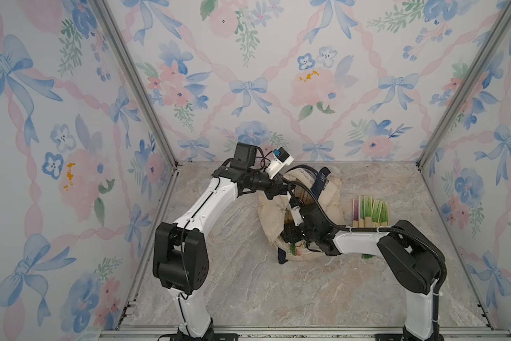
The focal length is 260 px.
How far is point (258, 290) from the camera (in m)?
0.866
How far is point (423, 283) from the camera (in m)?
0.506
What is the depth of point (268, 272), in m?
0.906
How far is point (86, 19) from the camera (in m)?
0.732
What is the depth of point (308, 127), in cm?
112.7
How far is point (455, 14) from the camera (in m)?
0.799
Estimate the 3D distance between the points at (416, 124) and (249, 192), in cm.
79.7
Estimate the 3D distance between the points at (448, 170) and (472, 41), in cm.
46.9
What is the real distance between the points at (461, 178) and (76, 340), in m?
1.354
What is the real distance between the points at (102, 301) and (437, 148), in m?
1.395
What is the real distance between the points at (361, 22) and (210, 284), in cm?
98.5
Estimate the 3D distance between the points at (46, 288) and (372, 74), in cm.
113.6
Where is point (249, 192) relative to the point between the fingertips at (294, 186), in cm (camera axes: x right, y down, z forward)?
-14.0, 2.0, -4.9
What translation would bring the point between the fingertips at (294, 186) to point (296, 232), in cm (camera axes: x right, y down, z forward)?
0.7, 15.3, 2.7
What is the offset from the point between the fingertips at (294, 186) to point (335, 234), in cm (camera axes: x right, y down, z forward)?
10.9, 13.5, -11.6
